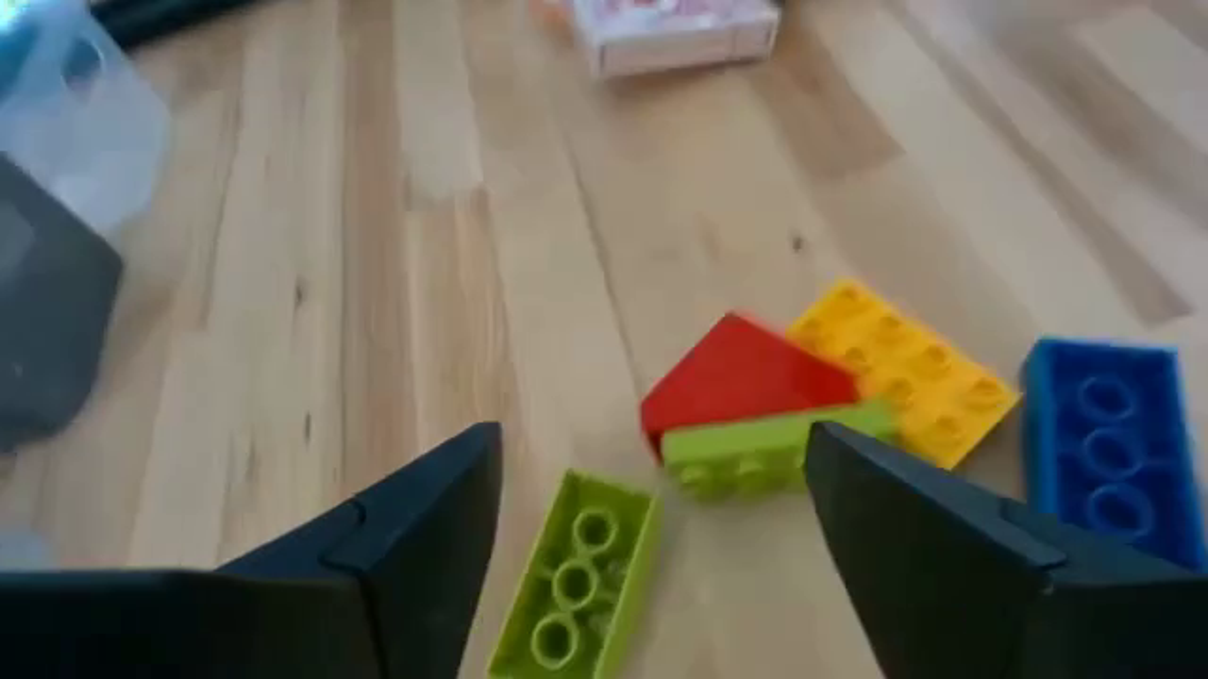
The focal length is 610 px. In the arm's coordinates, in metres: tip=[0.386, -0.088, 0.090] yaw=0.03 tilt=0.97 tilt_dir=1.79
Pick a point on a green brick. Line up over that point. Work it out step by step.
Green brick: pixel (580, 596)
Where the gripper would land: (730, 578)
Offset right in the image ≈ -0.042 m
Offset up in the image ≈ -0.006 m
Image right, in the arm's axes = (cos(yaw), sin(yaw)) = (cos(0.03), sin(0.03)) = (1.000, 0.030)
Image up, in the arm's axes = (-sin(yaw), cos(yaw)) = (-0.030, 1.000)
Move = offset right × image right + offset up × image up = -0.042 × (1.000, 0.030) + (-0.006) × (-0.030, 1.000) = (-0.042, -0.007) m
New position = tip + move = (0.386, -0.088) + (-0.042, -0.007) = (0.344, -0.095) m
Length of the move = √((-0.042)² + (-0.007)²) = 0.043 m
Lined up before moving (within 0.02 m)? 0.043 ≥ 0.02, so no
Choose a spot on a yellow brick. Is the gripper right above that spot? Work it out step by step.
Yellow brick: pixel (950, 398)
Where the gripper would land: (730, 578)
Offset right in the image ≈ 0.071 m
Offset up in the image ≈ 0.040 m
Image right, in the arm's axes = (cos(yaw), sin(yaw)) = (cos(0.03), sin(0.03)) = (1.000, 0.030)
Image up, in the arm's axes = (-sin(yaw), cos(yaw)) = (-0.030, 1.000)
Move = offset right × image right + offset up × image up = 0.071 × (1.000, 0.030) + 0.040 × (-0.030, 1.000) = (0.070, 0.042) m
New position = tip + move = (0.386, -0.088) + (0.070, 0.042) = (0.456, -0.046) m
Length of the move = √(0.070² + 0.042²) = 0.082 m
Lined up (within 0.02 m)? 0.082 ≥ 0.02, so no
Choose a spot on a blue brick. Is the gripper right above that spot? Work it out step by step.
Blue brick: pixel (1105, 421)
Where the gripper would land: (730, 578)
Offset right in the image ≈ 0.107 m
Offset up in the image ≈ 0.028 m
Image right, in the arm's axes = (cos(yaw), sin(yaw)) = (cos(0.03), sin(0.03)) = (1.000, 0.030)
Image up, in the arm's axes = (-sin(yaw), cos(yaw)) = (-0.030, 1.000)
Move = offset right × image right + offset up × image up = 0.107 × (1.000, 0.030) + 0.028 × (-0.030, 1.000) = (0.106, 0.031) m
New position = tip + move = (0.386, -0.088) + (0.106, 0.031) = (0.492, -0.057) m
Length of the move = √(0.106² + 0.031²) = 0.110 m
Lined up (within 0.02 m)? 0.110 ≥ 0.02, so no
